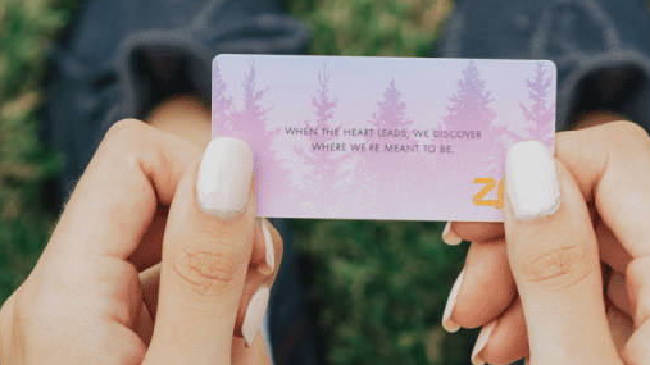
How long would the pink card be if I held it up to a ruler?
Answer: around 3.5 in
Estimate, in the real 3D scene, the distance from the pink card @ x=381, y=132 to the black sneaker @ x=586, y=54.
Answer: around 8.5 in
